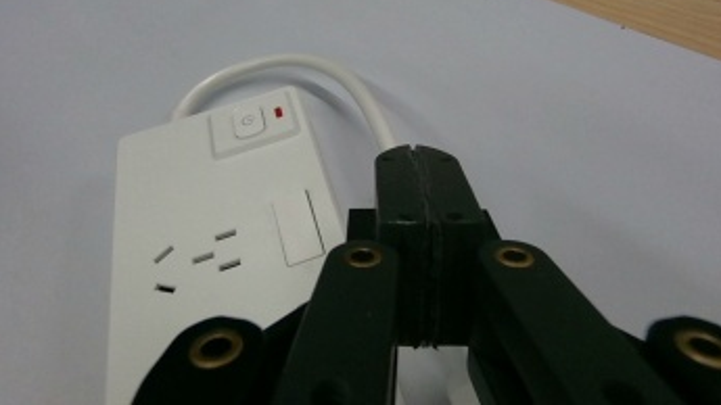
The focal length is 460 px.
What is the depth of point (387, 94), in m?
0.239
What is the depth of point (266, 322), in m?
0.143
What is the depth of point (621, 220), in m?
0.181
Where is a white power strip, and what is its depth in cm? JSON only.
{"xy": [228, 232], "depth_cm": 16.8}
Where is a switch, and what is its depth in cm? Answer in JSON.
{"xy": [291, 205], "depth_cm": 17.1}
